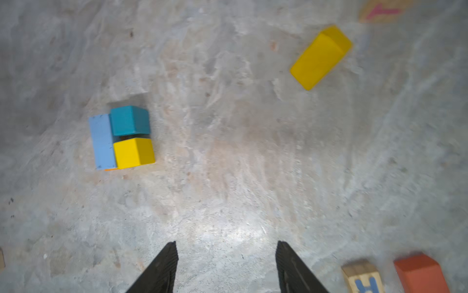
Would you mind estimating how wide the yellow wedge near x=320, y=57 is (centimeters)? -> 2.9 cm
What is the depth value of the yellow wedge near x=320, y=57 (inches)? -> 6.0 in
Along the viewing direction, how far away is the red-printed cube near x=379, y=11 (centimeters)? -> 14.8 cm
